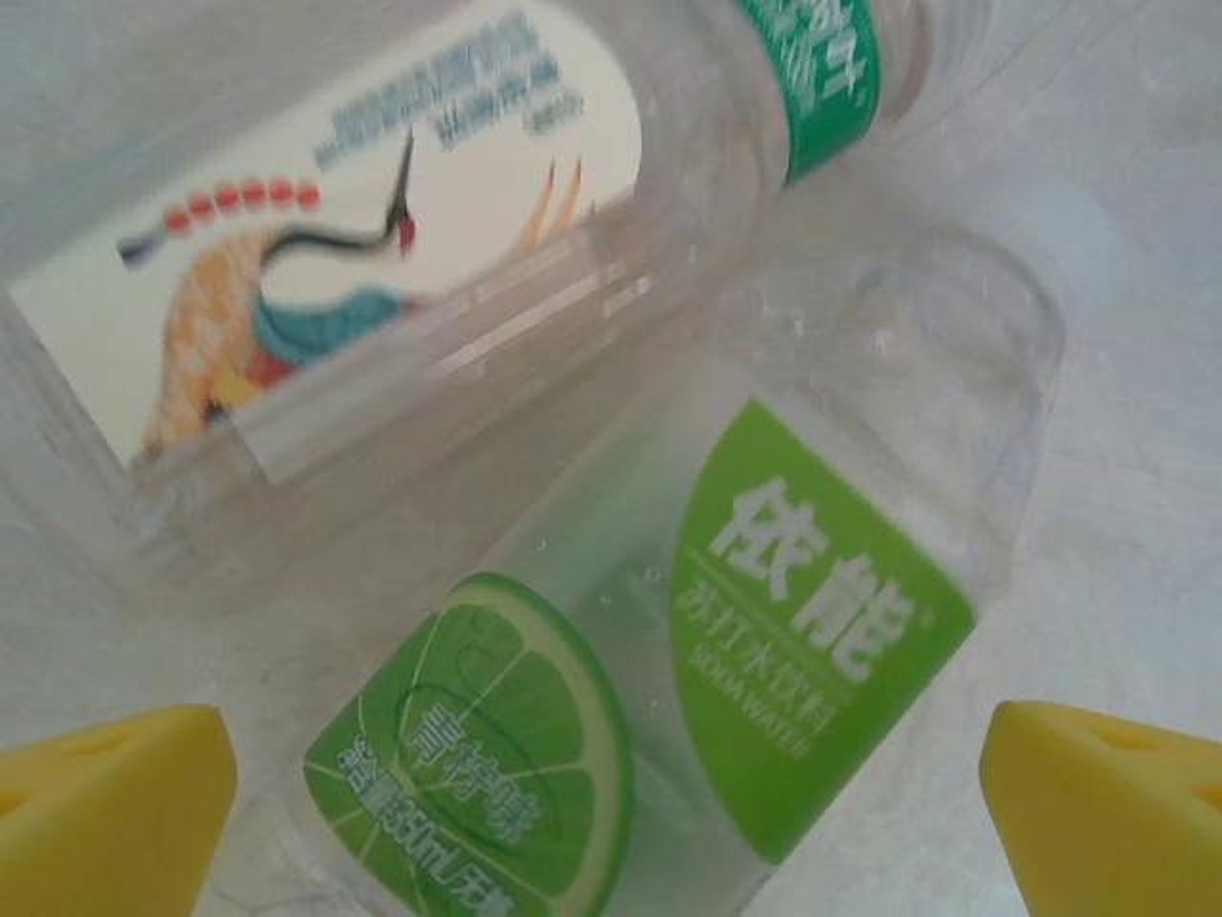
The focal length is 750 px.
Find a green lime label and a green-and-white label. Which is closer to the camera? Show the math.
Green lime label: at (472, 774), depth ≈ 8.3 cm
Green-and-white label: at (821, 42), depth ≈ 10.7 cm
Depths: 8.3 < 10.7
Closer to the camera: green lime label
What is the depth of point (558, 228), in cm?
9.0
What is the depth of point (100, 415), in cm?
8.2
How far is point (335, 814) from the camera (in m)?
0.083
